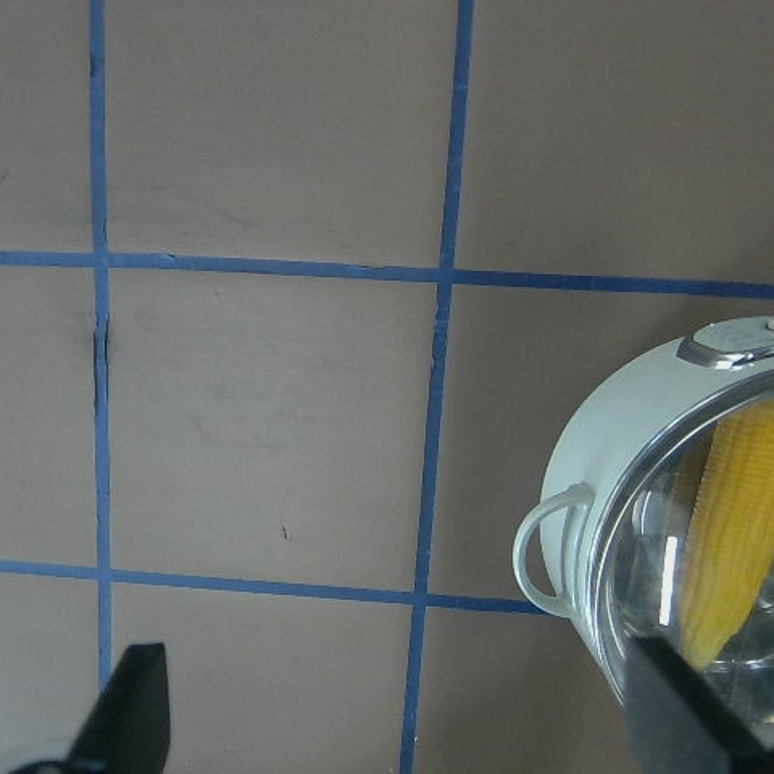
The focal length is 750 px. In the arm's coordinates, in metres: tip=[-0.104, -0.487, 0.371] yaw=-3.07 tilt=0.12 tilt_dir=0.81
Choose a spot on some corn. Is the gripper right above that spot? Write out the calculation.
Corn: pixel (755, 466)
Going straight down, the gripper lands at: (395, 374)
Error right in the image ≈ 0.205 m
Error up in the image ≈ -0.038 m
Image right, in the arm's axes = (cos(yaw), sin(yaw)) = (cos(-3.07), sin(-3.07)) = (-0.997, -0.072)
Image up, in the arm's axes = (-sin(yaw), cos(yaw)) = (0.072, -0.997)
Move = error right · image right + error up · image up = 0.205 · (-0.997, -0.072) + (-0.038) · (0.072, -0.997) = (-0.207, 0.023) m
Target = tip + move = (-0.104, -0.487) + (-0.207, 0.023) = (-0.311, -0.464) m
Distance to move = √((-0.207)² + 0.023²) = 0.208 m
Lined up (within 0.02 m)? 0.208 ≥ 0.02, so no
